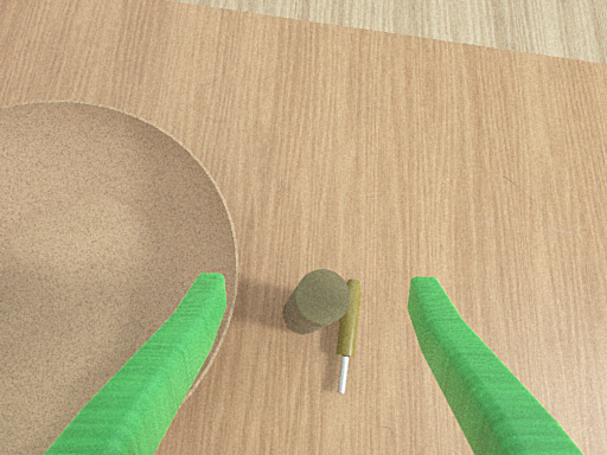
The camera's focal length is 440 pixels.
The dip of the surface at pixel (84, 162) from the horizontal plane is 40 degrees.
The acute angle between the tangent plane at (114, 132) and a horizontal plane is 58 degrees.
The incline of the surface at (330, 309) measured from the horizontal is 0 degrees.
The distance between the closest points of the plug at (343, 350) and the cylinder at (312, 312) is 0.3 inches.
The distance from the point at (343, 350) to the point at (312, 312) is 2.3 inches.
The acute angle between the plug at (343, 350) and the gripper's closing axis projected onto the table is 83 degrees.
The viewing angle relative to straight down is 19 degrees.
